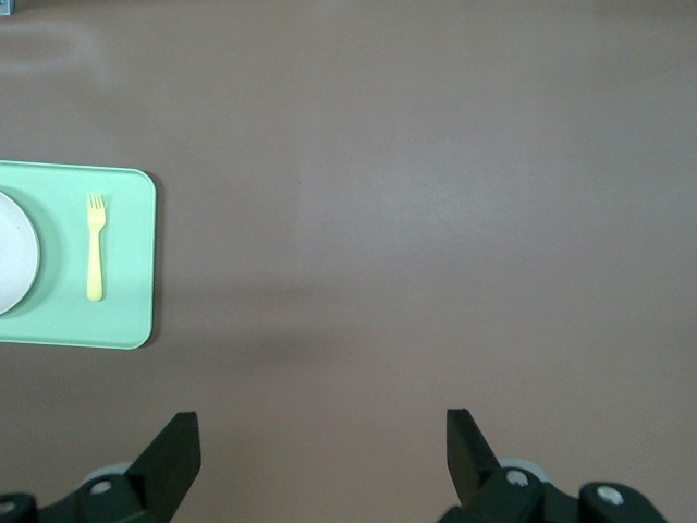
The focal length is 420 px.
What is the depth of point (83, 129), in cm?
61.0
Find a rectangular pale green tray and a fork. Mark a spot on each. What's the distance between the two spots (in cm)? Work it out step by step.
Rectangular pale green tray: pixel (57, 315), depth ≈ 62.6 cm
Fork: pixel (95, 204), depth ≈ 61.4 cm
Difference across the image ≈ 17.7 cm
Depth difference = 62.6 - 61.4 = 1.2 cm
Distance = √(difference across the image² + depth difference²) = √(17.7² + 1.2²) = 17.7 cm
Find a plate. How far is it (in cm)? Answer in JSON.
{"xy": [17, 234], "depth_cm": 61.5}
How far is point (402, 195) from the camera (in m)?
0.61
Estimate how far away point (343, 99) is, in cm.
60.6
